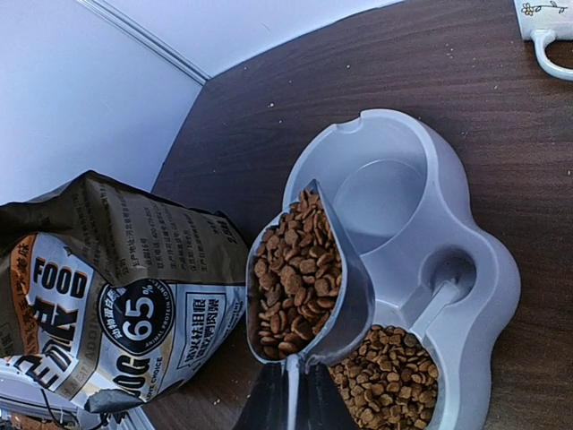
Tell me which of the point at [392, 16] and the point at [436, 165] sits nearer to the lens.
Answer:
The point at [436, 165]
How distant is the point at [436, 165] from the point at [392, 16]?
Answer:
30.8 centimetres
How far into the scene is the point at [411, 325], counting from the camera?
Answer:
16.5 centimetres
what depth is the point at [192, 350] at
Answer:
24.6 centimetres
What depth does the camera see the point at [540, 256] at?
Answer:
15.6 centimetres
